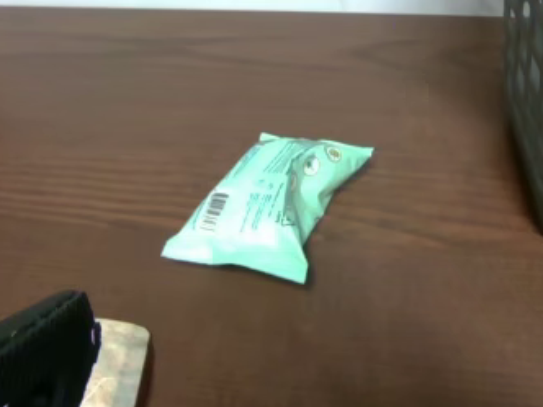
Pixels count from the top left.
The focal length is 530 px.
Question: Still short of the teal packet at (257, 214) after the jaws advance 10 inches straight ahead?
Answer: No

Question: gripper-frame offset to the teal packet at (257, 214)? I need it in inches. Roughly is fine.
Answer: 2 inches left; 4 inches down; 7 inches forward

